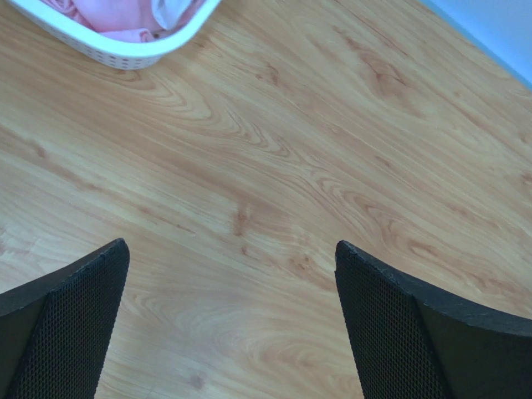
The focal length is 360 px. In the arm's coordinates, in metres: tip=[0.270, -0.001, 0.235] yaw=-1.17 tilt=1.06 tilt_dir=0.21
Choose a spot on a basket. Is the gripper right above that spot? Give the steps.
Basket: pixel (120, 54)
Where the gripper would land: (158, 253)
Offset right in the image ≈ -0.048 m
Offset up in the image ≈ 0.155 m
Image right, in the arm's axes = (cos(yaw), sin(yaw)) = (cos(-1.17), sin(-1.17)) = (0.390, -0.921)
Image up, in the arm's axes = (-sin(yaw), cos(yaw)) = (0.921, 0.390)
Move = offset right × image right + offset up × image up = -0.048 × (0.390, -0.921) + 0.155 × (0.921, 0.390) = (0.124, 0.105) m
Goal = tip + move = (0.270, -0.001) + (0.124, 0.105) = (0.394, 0.104) m
Distance to move = √(0.124² + 0.105²) = 0.162 m
Lined up (within 0.02 m)? 0.162 ≥ 0.02, so no
